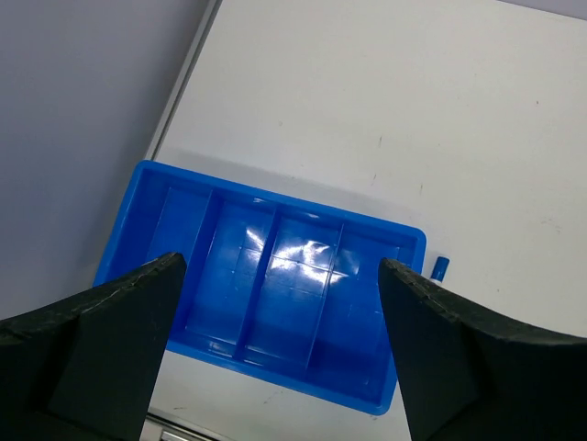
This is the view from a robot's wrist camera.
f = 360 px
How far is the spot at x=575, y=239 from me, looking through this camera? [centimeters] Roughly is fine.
~46 centimeters

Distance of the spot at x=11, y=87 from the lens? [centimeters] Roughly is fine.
~34 centimeters

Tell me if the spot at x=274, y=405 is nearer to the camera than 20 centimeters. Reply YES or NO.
NO

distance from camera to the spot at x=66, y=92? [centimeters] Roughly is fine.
~40 centimeters

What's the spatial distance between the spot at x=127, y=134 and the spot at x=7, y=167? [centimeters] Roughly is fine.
~18 centimeters

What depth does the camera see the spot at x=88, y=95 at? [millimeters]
~426 millimeters

